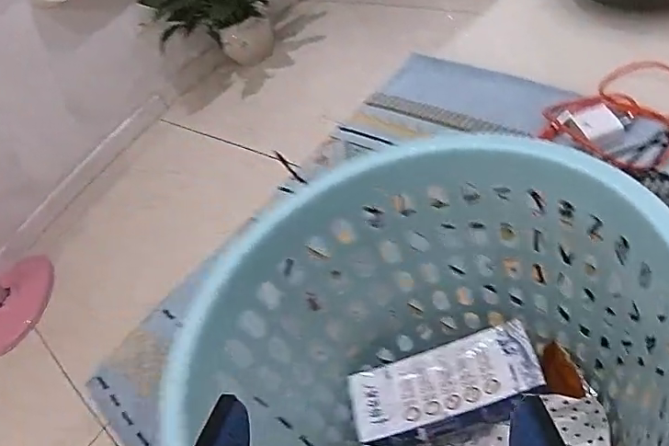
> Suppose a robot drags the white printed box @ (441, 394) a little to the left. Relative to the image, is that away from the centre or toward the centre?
toward the centre
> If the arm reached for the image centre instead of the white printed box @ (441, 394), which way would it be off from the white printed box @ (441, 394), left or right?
left
